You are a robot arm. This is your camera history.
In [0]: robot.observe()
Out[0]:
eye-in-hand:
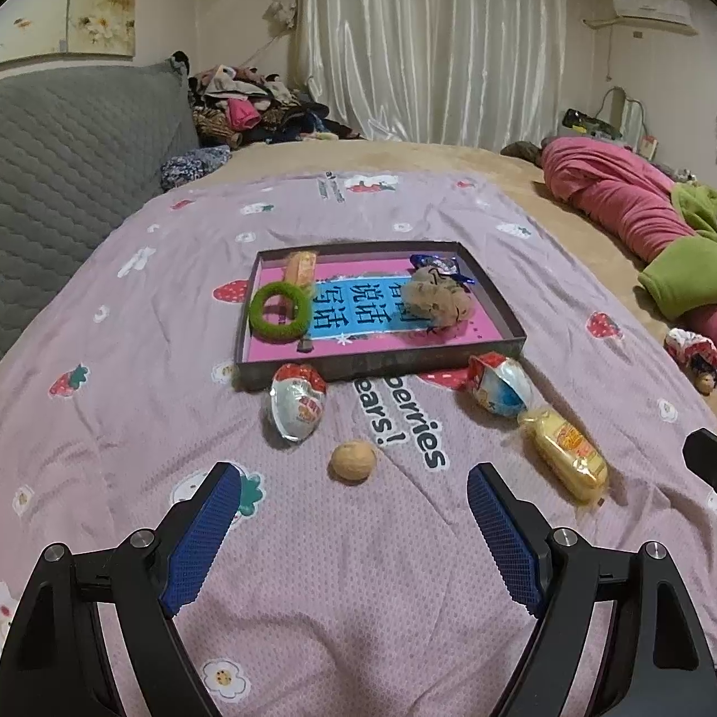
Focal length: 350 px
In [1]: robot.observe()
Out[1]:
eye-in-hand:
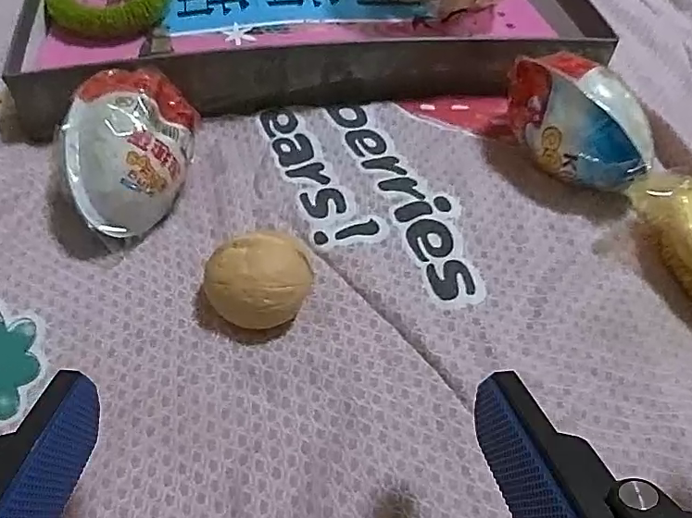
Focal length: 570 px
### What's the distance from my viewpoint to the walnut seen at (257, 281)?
Close to 17.0 centimeters.

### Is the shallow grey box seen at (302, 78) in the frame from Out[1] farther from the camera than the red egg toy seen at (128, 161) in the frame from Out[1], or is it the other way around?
the shallow grey box

